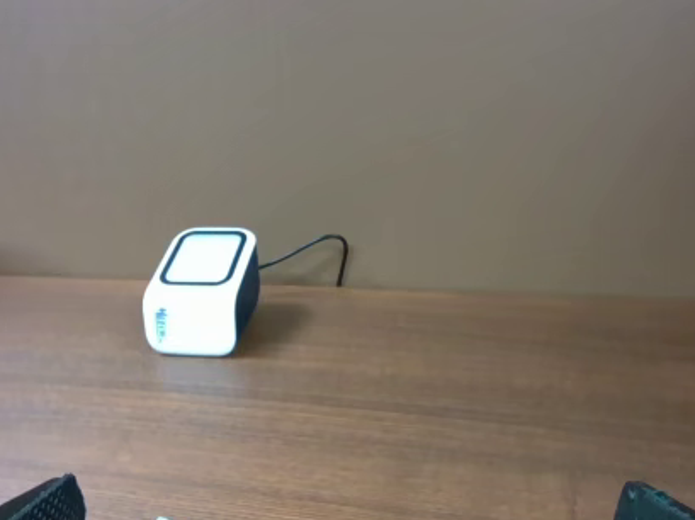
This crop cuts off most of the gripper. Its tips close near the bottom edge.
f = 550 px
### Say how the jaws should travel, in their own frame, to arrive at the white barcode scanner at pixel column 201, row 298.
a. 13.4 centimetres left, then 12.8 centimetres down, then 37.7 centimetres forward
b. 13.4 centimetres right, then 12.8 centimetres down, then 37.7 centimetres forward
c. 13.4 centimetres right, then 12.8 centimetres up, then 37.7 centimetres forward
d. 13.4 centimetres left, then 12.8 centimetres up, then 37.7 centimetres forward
a.

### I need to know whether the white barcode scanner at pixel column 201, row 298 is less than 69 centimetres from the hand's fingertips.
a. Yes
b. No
a.

